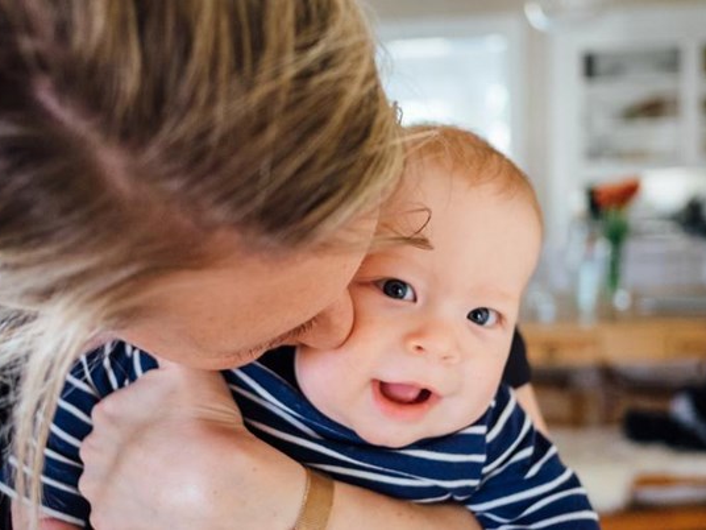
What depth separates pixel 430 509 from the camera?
82 centimetres

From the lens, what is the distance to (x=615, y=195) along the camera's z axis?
274 centimetres

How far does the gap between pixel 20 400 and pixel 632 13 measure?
542cm

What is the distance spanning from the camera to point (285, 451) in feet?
2.62

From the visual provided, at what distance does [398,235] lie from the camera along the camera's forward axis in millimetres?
660

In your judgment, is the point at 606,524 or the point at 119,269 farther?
the point at 606,524

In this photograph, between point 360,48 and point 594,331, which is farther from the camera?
point 594,331

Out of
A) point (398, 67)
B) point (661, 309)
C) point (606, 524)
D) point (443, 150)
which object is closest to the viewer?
point (398, 67)

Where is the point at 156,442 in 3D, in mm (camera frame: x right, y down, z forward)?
(-178, 160, 730)

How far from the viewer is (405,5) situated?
5.42 m

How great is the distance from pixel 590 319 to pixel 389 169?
2068mm

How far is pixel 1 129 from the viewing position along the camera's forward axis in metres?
0.41

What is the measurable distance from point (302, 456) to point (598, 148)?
5.04 m

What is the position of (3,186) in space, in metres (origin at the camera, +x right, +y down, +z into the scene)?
(-0.18, -0.04, 0.42)

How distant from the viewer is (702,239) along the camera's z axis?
5262mm

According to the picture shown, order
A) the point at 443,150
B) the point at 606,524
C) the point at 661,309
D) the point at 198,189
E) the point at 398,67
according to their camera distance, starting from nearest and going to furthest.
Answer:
1. the point at 198,189
2. the point at 398,67
3. the point at 443,150
4. the point at 606,524
5. the point at 661,309

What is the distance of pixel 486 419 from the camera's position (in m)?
0.83

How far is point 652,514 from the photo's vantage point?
6.69 ft

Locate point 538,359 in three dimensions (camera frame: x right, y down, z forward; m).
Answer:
(0.53, 0.27, 2.36)

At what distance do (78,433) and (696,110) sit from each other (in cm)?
534

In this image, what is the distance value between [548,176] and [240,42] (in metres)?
5.17

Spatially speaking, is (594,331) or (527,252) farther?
(594,331)

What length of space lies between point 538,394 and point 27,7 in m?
2.39
